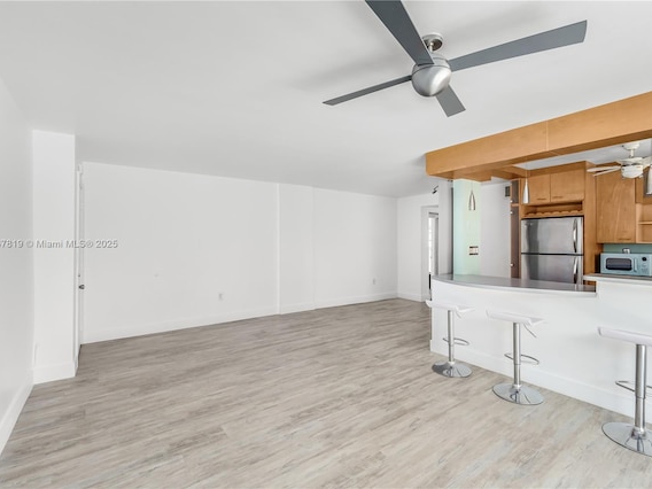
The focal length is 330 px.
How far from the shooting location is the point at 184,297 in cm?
551

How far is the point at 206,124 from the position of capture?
3.24 m

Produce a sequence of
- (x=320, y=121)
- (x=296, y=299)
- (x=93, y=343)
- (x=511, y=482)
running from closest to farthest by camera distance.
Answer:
(x=511, y=482) → (x=320, y=121) → (x=93, y=343) → (x=296, y=299)

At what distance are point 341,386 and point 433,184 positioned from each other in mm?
4396

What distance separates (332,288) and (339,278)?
286mm

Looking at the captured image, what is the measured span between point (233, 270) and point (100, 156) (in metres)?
2.56

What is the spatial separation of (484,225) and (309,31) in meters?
5.62

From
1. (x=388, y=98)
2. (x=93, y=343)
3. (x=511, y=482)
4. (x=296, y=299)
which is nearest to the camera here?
(x=511, y=482)

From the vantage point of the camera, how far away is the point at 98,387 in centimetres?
336

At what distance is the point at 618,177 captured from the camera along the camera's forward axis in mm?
4595

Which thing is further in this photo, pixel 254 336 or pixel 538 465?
pixel 254 336

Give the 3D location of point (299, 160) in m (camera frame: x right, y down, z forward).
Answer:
(-0.36, -1.15, 4.59)

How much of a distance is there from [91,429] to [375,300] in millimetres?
6061

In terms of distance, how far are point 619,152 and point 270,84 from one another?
448 cm

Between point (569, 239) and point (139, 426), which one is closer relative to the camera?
point (139, 426)

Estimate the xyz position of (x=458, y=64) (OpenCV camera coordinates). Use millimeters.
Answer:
(699, -945, 1738)

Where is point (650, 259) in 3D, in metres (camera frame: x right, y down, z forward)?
(4.33, 0.21, 4.32)

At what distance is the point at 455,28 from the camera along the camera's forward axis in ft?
5.67

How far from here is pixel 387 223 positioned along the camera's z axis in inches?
319

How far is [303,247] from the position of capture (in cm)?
678

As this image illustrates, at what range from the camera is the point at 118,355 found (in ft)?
14.0

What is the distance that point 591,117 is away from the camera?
8.99 ft
